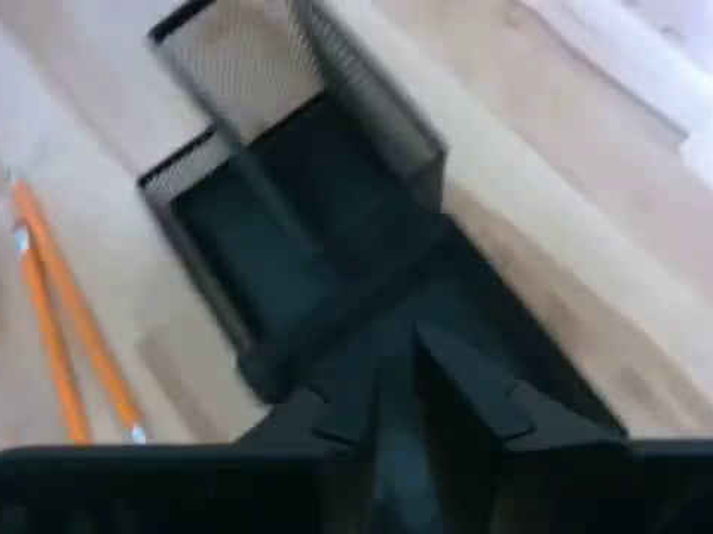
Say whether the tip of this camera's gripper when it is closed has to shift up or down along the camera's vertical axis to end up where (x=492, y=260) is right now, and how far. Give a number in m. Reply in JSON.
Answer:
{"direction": "up", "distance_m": 0.021}

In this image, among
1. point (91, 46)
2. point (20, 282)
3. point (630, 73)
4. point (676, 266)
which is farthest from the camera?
point (91, 46)

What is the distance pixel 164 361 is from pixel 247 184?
101 mm

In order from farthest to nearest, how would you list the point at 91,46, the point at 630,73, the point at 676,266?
the point at 91,46
the point at 630,73
the point at 676,266

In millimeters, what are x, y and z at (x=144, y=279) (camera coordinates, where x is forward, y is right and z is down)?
(256, -113, 7)

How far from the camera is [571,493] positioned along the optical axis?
0.044m

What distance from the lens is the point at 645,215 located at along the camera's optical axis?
0.225 metres

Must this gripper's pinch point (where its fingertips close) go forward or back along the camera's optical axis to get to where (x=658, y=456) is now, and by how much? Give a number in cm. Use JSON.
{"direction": "back", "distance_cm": 7.4}

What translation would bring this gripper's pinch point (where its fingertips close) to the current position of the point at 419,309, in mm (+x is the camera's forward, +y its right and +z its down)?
(122, 19, 2)

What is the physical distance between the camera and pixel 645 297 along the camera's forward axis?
218mm

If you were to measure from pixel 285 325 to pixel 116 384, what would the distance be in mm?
94

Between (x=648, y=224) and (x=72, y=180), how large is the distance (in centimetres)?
30.6

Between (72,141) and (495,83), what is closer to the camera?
(495,83)

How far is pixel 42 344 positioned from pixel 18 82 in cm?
16.6

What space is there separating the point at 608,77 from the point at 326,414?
9.76 inches

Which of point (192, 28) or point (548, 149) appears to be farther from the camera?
point (192, 28)

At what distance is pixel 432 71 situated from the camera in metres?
0.255

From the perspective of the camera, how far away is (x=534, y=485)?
2.00 inches

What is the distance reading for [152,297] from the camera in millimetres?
253

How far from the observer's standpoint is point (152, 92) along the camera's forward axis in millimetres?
279

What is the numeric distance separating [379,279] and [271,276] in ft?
0.180

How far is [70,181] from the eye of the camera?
0.275 m

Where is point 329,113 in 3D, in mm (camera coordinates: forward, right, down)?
(258, -15, -82)

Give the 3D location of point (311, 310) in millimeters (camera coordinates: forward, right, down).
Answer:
(234, -22, 21)

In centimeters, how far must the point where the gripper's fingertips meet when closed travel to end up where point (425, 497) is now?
13.6

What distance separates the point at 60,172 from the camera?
27.8cm
